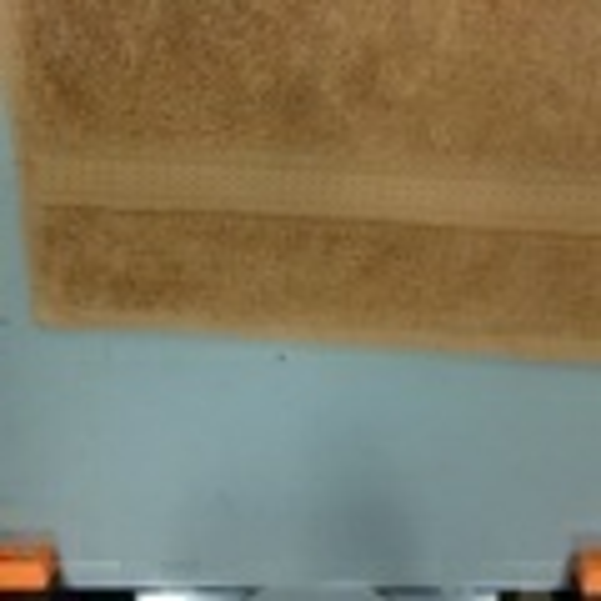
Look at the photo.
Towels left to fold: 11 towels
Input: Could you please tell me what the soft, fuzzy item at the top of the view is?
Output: A tan towel
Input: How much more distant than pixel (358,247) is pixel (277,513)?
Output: It's 2.5 in deeper.
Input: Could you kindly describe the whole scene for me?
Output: A tan towel with a woven band near its edge lies on a plain pale blue-grey surface. Orange parts, probably belonging to the gripper, show at the two bottom corners. The area of the surface between them and the towel is mostly empty.
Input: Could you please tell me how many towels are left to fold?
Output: There are 11 towels left to fold.
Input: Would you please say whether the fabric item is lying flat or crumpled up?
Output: Lying flat
